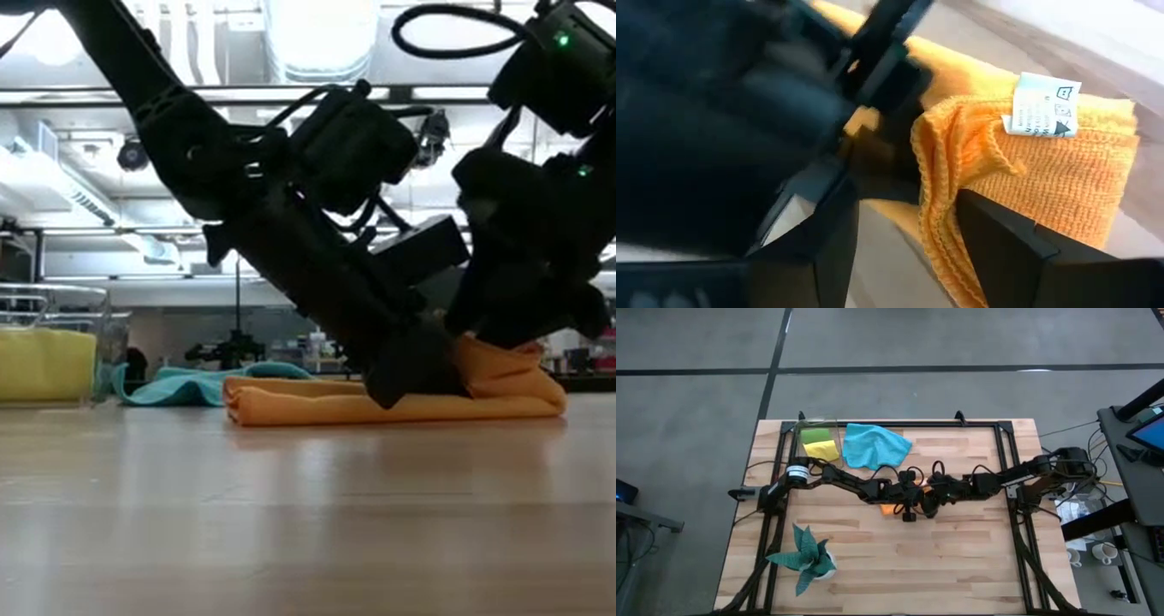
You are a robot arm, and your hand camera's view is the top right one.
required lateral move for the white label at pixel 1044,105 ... Right.
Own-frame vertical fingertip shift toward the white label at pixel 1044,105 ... Up.
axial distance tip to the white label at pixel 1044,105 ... 0.014 m.
